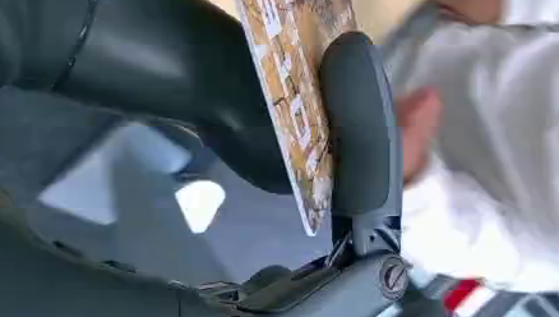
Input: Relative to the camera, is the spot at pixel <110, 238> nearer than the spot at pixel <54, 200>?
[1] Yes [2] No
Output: 2
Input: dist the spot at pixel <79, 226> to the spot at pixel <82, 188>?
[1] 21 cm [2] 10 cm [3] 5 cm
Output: 1
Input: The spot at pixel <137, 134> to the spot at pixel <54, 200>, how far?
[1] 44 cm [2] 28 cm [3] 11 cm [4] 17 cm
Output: 2
